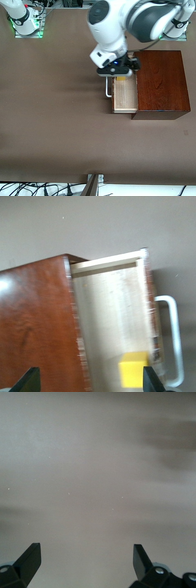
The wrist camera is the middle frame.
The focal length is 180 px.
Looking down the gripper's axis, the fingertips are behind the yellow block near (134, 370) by 5.3 in.
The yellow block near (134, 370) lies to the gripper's right.
